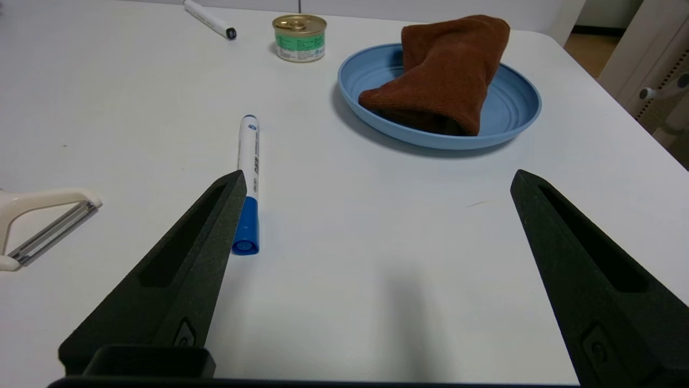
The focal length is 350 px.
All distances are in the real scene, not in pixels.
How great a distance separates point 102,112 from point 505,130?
1.273 ft

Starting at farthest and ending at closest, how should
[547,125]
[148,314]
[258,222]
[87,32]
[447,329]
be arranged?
1. [87,32]
2. [547,125]
3. [258,222]
4. [447,329]
5. [148,314]

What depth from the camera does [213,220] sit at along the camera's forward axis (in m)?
0.093

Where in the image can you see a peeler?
(43, 220)

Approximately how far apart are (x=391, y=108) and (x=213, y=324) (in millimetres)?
224

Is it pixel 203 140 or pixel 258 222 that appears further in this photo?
pixel 203 140

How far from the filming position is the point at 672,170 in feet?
1.038

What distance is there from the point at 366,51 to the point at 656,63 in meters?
1.261

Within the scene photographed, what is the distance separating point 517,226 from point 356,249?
12.1 cm

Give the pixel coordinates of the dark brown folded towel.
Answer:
[441,73]

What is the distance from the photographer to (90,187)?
0.260 m

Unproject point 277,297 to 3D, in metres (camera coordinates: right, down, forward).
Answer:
(-0.041, 0.059, 0.204)

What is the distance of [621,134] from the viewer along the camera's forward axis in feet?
1.162

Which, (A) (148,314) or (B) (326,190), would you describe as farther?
(B) (326,190)

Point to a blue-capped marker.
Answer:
(249, 178)

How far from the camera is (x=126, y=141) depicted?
0.986 ft

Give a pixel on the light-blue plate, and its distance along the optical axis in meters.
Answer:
(517, 102), 0.363 meters

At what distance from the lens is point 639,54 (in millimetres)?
1214

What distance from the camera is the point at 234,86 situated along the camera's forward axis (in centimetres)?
38.2

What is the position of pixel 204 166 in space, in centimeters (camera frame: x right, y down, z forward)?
(-11.6, -2.4, 28.3)

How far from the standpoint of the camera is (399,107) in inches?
12.20

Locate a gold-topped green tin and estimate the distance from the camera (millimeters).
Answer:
(299, 37), 409 millimeters
